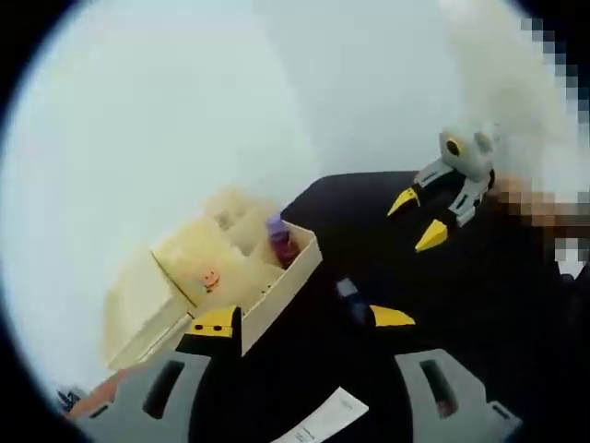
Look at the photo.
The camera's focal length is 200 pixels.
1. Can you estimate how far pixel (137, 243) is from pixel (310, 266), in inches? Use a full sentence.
Pixel (137, 243) lies at a distance from pixel (310, 266) of about 13.0 in.
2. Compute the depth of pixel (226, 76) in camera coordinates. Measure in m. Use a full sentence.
In camera coordinates, pixel (226, 76) has a depth of 0.373 m.
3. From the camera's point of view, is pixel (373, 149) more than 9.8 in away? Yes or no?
Yes
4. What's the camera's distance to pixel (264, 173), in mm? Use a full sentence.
The z-distance from the camera to pixel (264, 173) is 514 mm.
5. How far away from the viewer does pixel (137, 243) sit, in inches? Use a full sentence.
From where the picture was taken, pixel (137, 243) is about 10.8 in away.
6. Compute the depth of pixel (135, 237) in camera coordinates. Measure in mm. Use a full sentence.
Pixel (135, 237) has a depth from the camera of 273 mm.
